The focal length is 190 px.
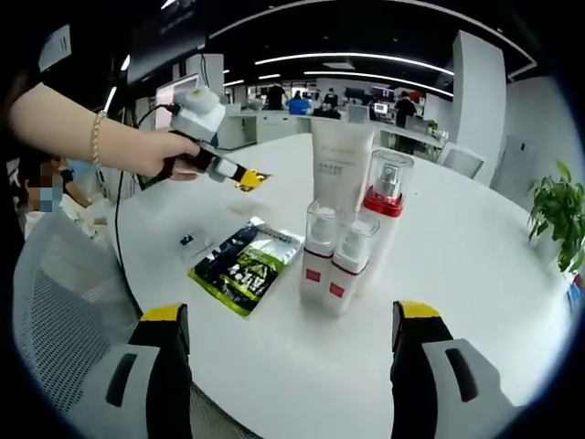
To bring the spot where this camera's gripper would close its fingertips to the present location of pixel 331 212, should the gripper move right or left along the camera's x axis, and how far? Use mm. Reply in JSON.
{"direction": "right", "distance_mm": 22}

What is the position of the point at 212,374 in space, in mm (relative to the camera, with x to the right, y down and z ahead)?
(-77, 155, 137)

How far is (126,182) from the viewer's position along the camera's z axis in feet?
4.205

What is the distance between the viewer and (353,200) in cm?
18.4

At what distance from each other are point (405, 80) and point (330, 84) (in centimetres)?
219.2

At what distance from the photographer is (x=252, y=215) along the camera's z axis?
373 mm

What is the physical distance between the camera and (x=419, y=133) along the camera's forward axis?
2.290 m

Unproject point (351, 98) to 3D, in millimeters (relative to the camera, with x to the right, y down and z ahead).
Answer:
(1695, -3351, 4372)

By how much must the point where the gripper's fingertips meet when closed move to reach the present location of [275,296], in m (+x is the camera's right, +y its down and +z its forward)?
(-0.029, 0.038, 0.096)

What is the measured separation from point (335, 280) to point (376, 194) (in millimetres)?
86

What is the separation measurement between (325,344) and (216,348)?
0.117 m

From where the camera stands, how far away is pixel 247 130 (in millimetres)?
3565

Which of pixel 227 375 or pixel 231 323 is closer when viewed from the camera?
pixel 227 375

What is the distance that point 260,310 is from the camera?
207 mm

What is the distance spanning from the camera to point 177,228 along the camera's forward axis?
33.6cm

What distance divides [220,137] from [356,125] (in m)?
3.818

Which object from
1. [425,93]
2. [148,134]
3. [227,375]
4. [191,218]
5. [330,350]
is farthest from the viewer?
[425,93]

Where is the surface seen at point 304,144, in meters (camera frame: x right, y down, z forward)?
(0.072, -0.360, 0.877)

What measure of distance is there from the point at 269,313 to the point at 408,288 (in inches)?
7.49

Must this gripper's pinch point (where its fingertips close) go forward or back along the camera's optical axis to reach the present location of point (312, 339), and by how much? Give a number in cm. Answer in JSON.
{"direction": "forward", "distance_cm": 4.9}

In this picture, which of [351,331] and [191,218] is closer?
[351,331]

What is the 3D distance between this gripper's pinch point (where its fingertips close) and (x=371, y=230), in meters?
0.069

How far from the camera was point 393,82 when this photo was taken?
3709mm

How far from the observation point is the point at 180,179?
28.4 cm

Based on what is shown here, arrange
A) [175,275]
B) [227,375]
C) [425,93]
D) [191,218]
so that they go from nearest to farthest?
1. [227,375]
2. [175,275]
3. [191,218]
4. [425,93]

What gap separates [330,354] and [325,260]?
0.103 meters

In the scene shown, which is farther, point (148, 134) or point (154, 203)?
point (154, 203)
